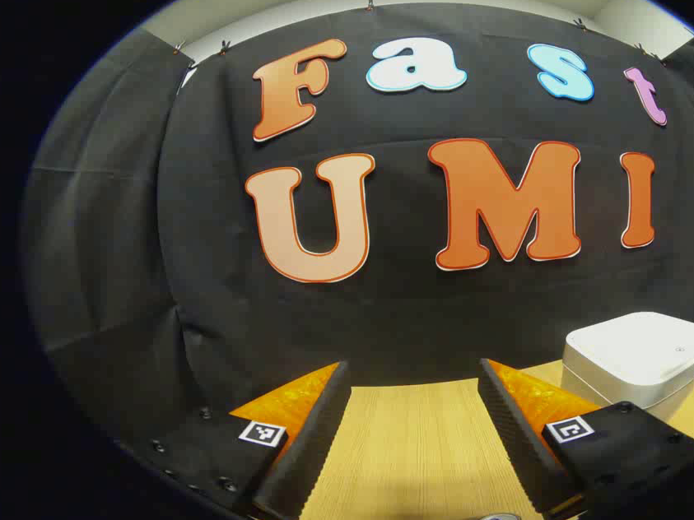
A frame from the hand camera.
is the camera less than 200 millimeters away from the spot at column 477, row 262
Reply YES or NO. NO
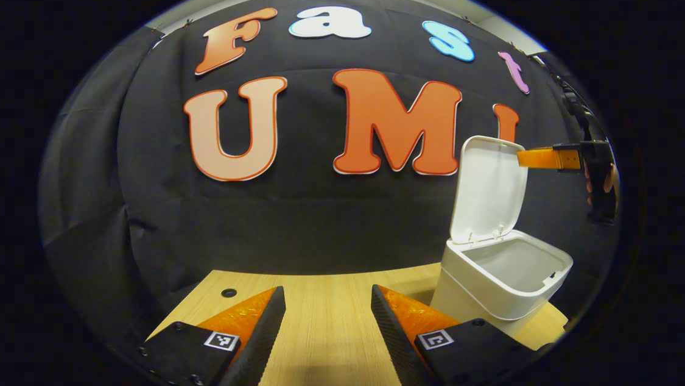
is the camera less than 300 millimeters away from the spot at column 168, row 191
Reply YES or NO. NO
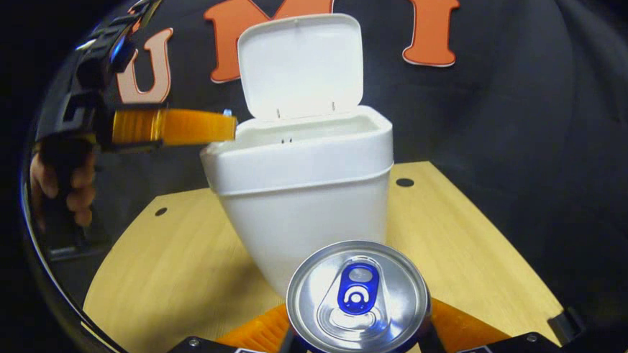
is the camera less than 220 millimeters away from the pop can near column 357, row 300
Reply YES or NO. YES
